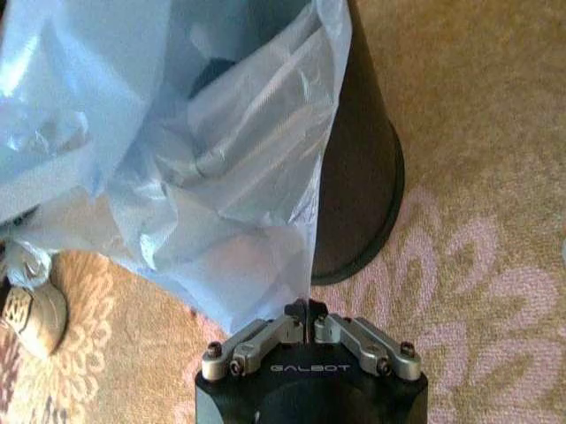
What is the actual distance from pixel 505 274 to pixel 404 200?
0.120m

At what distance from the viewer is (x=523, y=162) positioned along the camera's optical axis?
1.026 feet

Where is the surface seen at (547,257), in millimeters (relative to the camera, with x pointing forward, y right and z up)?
(284, 261, -30)

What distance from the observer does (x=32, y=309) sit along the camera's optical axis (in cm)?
65.3

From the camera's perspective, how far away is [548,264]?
0.283 meters

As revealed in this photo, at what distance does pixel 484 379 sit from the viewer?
0.939ft

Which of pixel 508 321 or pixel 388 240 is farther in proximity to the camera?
pixel 388 240

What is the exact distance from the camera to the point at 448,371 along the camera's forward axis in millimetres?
302

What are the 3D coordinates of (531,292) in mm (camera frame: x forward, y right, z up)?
(284, 245, -56)

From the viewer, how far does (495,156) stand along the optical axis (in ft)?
1.075

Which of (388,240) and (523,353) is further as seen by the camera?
(388,240)

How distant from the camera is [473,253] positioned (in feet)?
1.038

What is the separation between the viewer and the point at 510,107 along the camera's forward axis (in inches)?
13.06

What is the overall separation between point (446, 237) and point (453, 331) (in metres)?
0.080

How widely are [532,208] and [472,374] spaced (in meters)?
0.145

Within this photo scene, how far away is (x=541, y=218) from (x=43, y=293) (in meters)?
0.938

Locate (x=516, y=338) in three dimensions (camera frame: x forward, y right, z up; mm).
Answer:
(281, 228, -89)

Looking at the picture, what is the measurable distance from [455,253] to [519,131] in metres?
0.127

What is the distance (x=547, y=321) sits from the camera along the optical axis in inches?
10.77

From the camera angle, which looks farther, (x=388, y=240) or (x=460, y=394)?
(x=388, y=240)

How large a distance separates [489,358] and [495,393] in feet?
0.080
